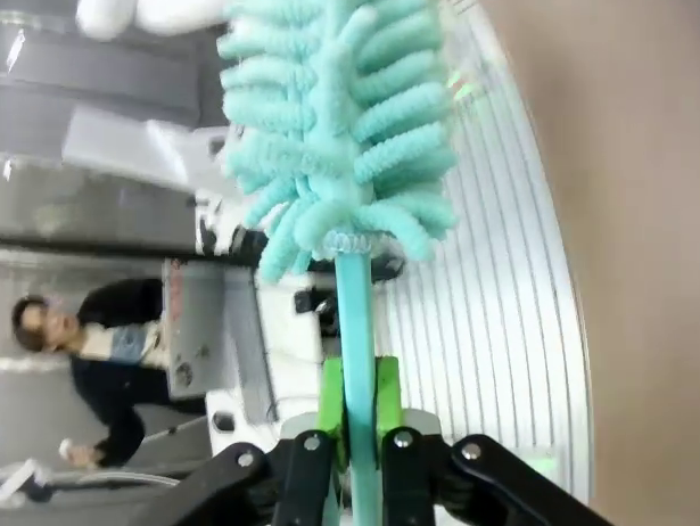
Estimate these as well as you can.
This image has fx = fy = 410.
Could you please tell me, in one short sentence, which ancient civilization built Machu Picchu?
Machu Picchu was built by the Inca civilization in the fifteenth century.
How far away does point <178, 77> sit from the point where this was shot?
Estimated at 336.1 cm.
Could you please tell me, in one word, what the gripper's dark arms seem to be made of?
Plastic
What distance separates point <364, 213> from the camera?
Roughly 10.3 cm.
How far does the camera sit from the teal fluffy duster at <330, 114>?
Around 9.8 cm.
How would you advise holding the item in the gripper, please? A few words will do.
Grip it firmly by the handle.
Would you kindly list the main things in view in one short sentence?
I can see a teal fluffy duster, a gripper with green tips, a ridged pale surface, and a person in dark clothing in the background.
